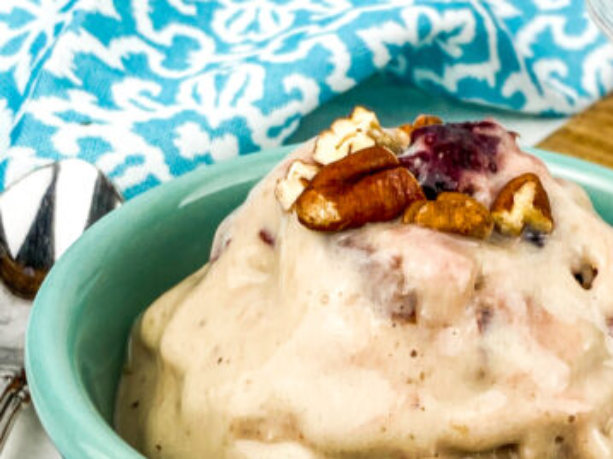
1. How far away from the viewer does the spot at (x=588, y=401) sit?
around 30 cm
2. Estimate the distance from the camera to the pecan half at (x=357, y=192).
around 30 cm
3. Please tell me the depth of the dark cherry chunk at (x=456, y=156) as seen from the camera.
around 32 cm
